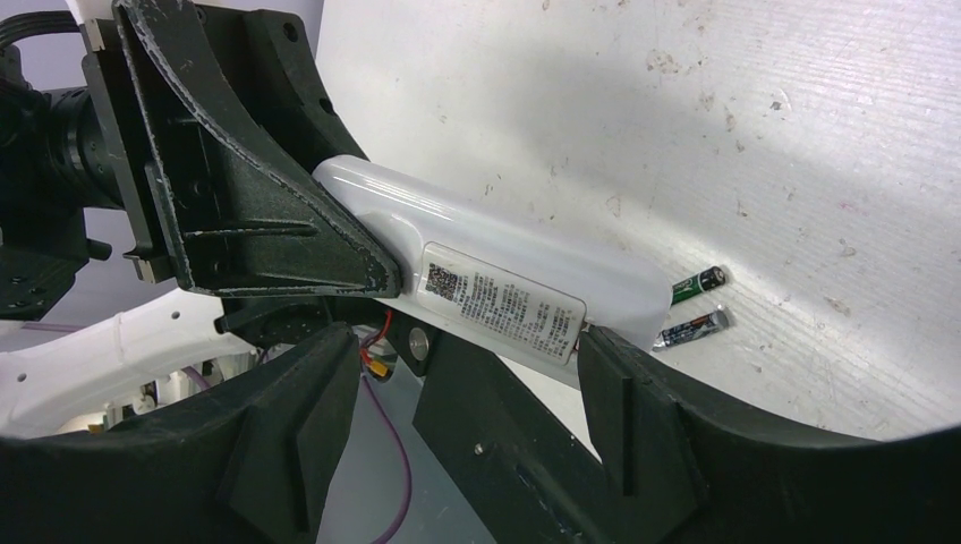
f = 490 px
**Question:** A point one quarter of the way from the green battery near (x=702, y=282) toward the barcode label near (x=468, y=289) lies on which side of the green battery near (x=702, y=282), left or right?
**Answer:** Left

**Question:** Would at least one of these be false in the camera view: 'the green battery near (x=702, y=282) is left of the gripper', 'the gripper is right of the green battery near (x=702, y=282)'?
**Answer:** Yes

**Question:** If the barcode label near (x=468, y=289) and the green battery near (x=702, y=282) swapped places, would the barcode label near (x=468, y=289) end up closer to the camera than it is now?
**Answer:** No

